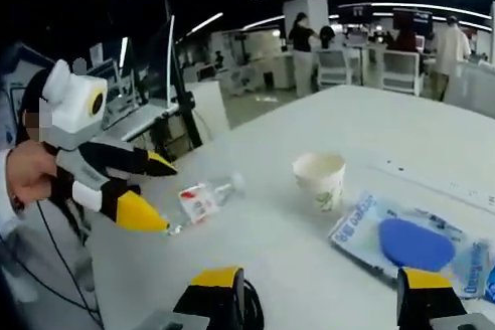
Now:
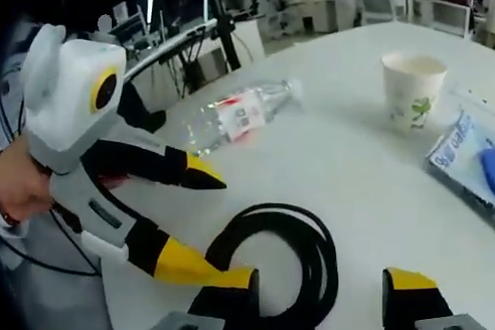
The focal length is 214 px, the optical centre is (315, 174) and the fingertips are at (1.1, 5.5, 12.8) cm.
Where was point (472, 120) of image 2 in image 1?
[374, 198]
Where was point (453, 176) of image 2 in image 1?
[349, 250]
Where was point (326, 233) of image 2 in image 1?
[252, 288]
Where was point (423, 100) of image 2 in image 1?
[323, 194]
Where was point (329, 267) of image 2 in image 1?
[257, 307]
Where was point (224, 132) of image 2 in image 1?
[188, 217]
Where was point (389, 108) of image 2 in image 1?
[303, 199]
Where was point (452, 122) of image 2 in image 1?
[354, 203]
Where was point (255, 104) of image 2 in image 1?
[208, 197]
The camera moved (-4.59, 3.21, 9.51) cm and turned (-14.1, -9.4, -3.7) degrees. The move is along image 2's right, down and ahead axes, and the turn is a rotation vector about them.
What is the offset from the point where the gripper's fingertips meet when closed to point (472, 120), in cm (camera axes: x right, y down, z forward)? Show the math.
Match in image 1: (374, 198)
Lens distortion: too large to triangulate
Estimated depth ≈ 19.7 cm
Right of the camera ≈ 18.7 cm
Down from the camera ≈ -6.4 cm
From the fingertips = (right, down, depth) - fingertips = (18.7, -6.4, 19.7) - (1.1, 5.5, 12.8) = (17.6, -11.9, 6.9) cm
Between the fingers? no
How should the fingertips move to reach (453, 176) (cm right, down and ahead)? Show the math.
Match in image 1: (349, 250)
Lens distortion: too large to triangulate
Estimated depth ≈ 16.7 cm
Right of the camera ≈ 12.7 cm
Down from the camera ≈ 0.2 cm
From the fingertips = (right, down, depth) - fingertips = (12.7, 0.2, 16.7) - (1.1, 5.5, 12.8) = (11.6, -5.3, 3.9) cm
Between the fingers? no
